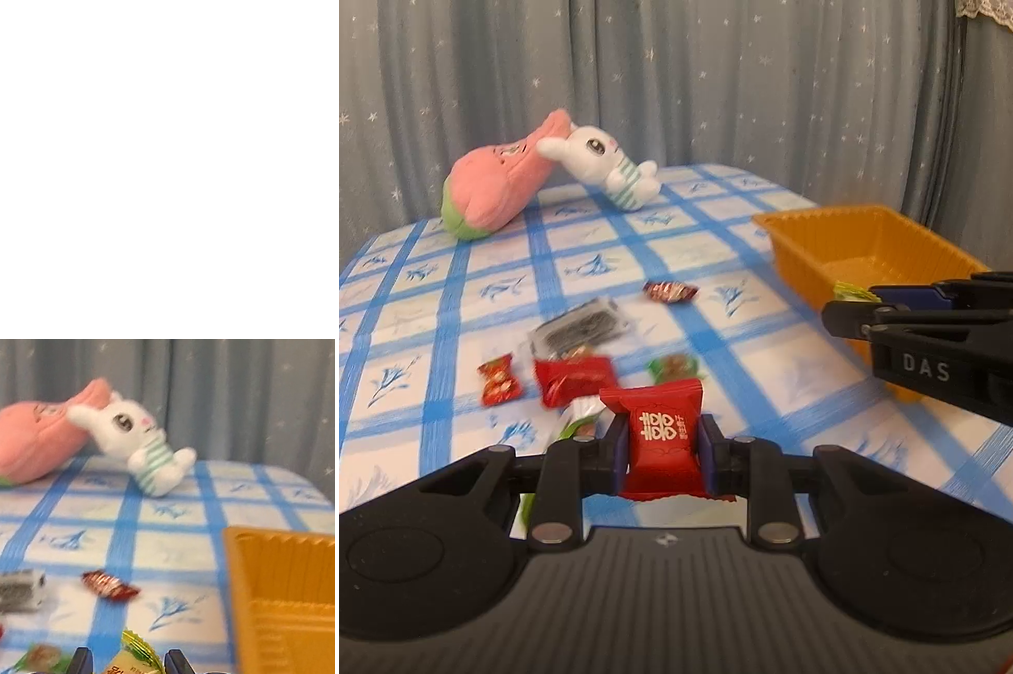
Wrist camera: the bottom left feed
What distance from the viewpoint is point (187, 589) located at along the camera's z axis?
37.1 cm

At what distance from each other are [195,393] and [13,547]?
0.506 m

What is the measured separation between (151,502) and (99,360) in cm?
32.3

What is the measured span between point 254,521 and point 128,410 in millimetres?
233

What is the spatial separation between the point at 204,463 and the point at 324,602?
18.24 inches

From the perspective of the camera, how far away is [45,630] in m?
0.300

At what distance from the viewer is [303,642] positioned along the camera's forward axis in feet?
1.007

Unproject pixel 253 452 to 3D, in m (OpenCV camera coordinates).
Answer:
(0.187, -0.121, 0.855)

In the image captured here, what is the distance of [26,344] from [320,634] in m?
0.756

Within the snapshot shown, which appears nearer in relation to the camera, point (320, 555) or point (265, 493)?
point (320, 555)

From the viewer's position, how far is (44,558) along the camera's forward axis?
39.9 centimetres

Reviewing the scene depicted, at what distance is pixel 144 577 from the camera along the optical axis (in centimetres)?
38.3

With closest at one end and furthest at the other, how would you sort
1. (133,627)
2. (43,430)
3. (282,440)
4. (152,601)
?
(133,627), (152,601), (43,430), (282,440)

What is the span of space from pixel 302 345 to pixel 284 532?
57.8cm

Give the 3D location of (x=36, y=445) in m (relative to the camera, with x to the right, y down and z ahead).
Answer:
(-0.189, -0.092, 0.556)

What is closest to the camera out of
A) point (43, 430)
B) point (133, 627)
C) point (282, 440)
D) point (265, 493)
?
point (133, 627)

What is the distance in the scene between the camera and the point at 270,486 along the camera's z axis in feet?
2.208

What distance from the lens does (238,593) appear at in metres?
0.260

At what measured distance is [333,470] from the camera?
2.789ft

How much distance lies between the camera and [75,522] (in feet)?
1.601

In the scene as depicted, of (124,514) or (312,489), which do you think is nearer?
(124,514)

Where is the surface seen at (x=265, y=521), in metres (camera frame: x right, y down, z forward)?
(0.132, 0.018, 0.528)
